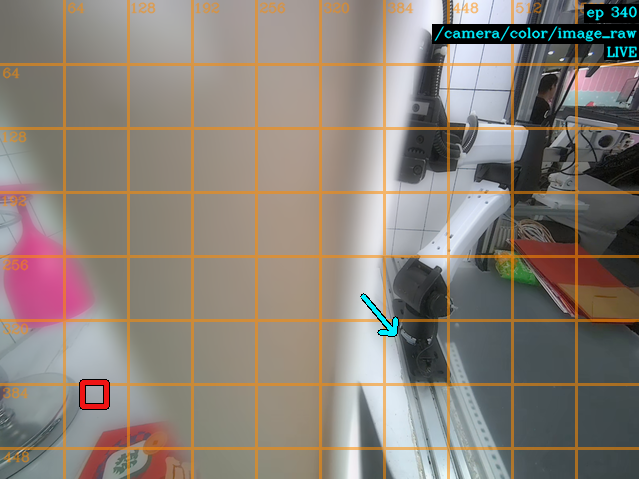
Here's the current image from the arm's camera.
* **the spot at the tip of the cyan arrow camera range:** 20.8 inches.
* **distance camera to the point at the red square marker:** 17.0 inches.
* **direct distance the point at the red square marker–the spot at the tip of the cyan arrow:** 19.9 inches.
